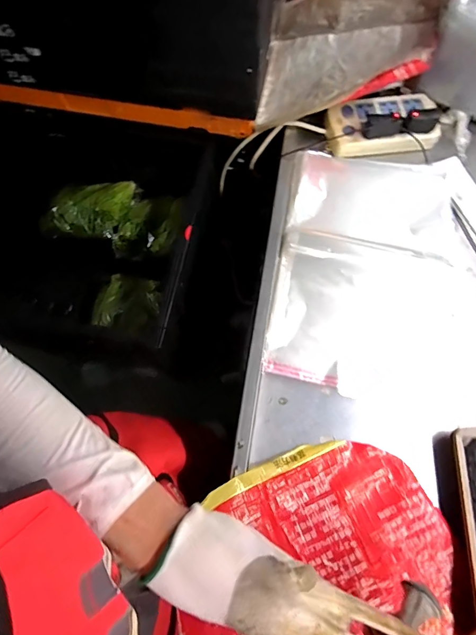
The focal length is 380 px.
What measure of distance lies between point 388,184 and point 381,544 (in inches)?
21.10

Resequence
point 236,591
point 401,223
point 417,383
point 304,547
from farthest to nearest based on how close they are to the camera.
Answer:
1. point 401,223
2. point 417,383
3. point 304,547
4. point 236,591

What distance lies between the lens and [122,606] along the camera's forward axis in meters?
0.241

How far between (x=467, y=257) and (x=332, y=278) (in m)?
0.224

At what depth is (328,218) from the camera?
61.9cm

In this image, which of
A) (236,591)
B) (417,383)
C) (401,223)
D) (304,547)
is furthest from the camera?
(401,223)

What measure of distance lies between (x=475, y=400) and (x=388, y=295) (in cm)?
18.7

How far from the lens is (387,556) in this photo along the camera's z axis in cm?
47.1

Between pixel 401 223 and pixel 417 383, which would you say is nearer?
pixel 417 383

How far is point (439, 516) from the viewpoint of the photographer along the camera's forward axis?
48.4 cm

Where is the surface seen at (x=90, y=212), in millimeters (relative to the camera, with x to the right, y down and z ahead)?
(-309, -219, 782)

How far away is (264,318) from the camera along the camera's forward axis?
550 millimetres

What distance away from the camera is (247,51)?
52.8 centimetres

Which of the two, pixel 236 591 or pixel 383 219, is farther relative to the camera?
pixel 383 219

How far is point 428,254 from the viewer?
1.978ft

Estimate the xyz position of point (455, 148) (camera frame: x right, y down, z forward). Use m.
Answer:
(0.387, -0.301, 0.682)

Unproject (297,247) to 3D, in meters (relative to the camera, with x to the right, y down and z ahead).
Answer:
(0.091, -0.108, 0.583)

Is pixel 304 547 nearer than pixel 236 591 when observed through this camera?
No

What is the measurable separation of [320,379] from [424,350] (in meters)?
0.164

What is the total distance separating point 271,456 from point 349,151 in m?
0.511

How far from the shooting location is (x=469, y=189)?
0.648 metres

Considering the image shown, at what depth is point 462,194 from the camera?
25.30 inches

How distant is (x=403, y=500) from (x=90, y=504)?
39.3 centimetres
